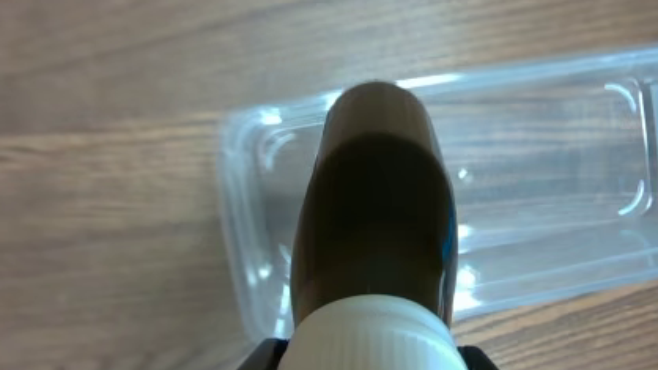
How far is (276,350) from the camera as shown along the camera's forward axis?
0.286ft

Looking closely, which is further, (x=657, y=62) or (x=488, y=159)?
(x=488, y=159)

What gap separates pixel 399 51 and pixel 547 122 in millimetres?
124

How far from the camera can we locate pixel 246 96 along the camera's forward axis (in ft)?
1.188

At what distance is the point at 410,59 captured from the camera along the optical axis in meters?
0.366

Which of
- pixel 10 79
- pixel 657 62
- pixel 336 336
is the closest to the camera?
pixel 336 336

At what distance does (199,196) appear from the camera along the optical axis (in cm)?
36.6

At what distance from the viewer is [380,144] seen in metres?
0.121

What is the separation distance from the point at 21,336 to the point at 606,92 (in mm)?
458

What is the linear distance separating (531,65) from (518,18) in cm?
3.6

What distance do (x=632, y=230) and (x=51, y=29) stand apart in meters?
0.446

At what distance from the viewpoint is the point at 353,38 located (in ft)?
1.190

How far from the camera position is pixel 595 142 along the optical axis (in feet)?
1.235

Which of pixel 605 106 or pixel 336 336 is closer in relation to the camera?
pixel 336 336

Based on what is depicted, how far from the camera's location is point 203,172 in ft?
1.196

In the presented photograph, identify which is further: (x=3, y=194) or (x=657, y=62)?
(x=3, y=194)

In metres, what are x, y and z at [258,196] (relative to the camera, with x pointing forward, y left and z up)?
(0.368, 0.049, -0.008)

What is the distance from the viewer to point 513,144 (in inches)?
14.71

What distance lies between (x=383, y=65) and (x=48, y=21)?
0.743 feet

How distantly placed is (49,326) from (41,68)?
176 millimetres

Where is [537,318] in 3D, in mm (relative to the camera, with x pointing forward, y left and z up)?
(386, -163, -104)

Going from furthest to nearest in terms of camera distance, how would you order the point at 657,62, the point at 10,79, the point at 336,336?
1. the point at 10,79
2. the point at 657,62
3. the point at 336,336

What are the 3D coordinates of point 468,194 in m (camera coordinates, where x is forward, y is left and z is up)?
(0.375, -0.104, -0.007)
